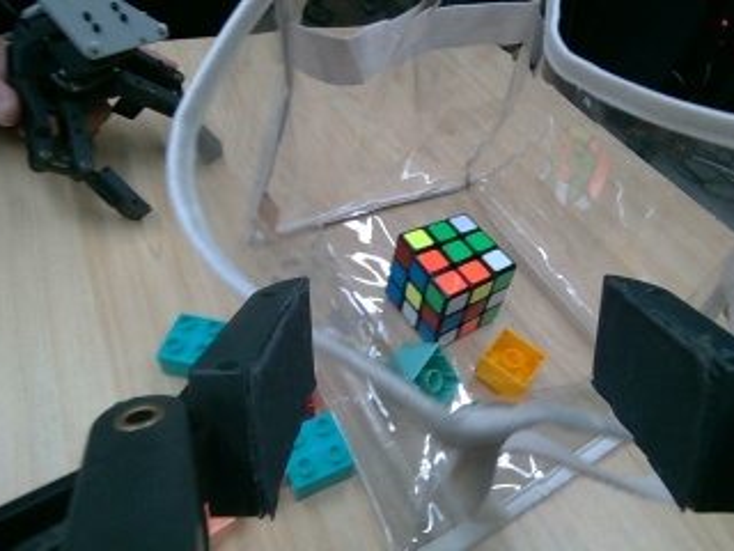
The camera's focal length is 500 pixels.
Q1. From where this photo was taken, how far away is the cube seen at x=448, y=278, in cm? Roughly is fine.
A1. About 29 centimeters

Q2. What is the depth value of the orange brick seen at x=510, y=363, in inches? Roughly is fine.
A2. About 12 inches

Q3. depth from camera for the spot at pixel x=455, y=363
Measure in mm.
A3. About 317 millimeters

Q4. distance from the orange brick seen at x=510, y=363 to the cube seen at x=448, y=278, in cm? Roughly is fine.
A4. About 7 centimeters

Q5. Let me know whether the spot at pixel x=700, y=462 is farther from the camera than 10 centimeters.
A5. No

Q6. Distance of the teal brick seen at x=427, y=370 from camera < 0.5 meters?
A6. Yes

